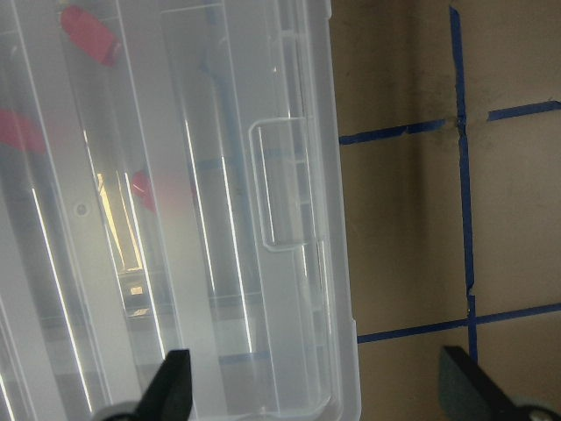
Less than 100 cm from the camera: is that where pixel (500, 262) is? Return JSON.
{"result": true}
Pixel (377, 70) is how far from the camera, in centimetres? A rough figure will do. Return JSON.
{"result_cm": 42}
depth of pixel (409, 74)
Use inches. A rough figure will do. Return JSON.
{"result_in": 17}
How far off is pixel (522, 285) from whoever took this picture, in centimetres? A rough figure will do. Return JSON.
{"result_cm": 48}
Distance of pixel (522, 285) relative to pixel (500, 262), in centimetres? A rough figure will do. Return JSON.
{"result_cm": 4}
